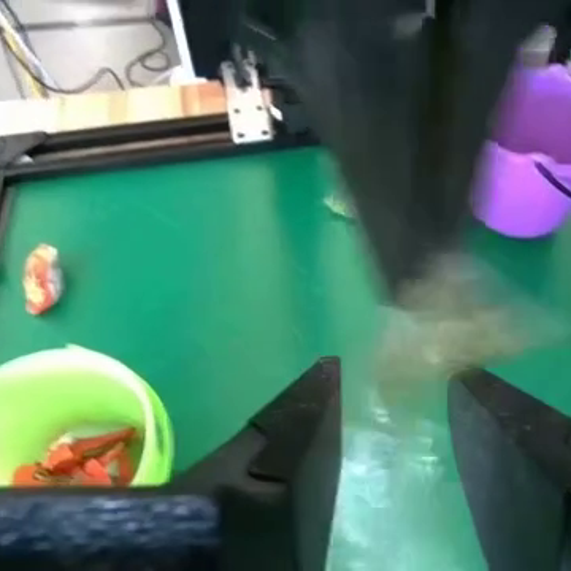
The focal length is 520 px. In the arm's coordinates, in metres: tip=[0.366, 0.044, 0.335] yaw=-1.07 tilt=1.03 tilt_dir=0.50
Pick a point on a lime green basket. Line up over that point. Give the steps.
Lime green basket: pixel (27, 429)
Spot straight below the gripper: below the picture
Error right in the picture ≈ -0.259 m
Error up in the picture ≈ 0.108 m
Picture right, in the arm's axes = (cos(yaw), sin(yaw)) = (cos(-1.07), sin(-1.07)) = (0.480, -0.877)
Picture up, in the arm's axes = (-sin(yaw), cos(yaw)) = (0.877, 0.480)
Move = error right · picture right + error up · picture up = -0.259 · (0.480, -0.877) + 0.108 · (0.877, 0.480) = (-0.030, 0.279) m
Goal = tip + move = (0.366, 0.044) + (-0.030, 0.279) = (0.336, 0.323) m
Distance to move = √((-0.030)² + 0.279²) = 0.281 m
Lined up before the move (within 0.02 m)? 0.281 ≥ 0.02, so no
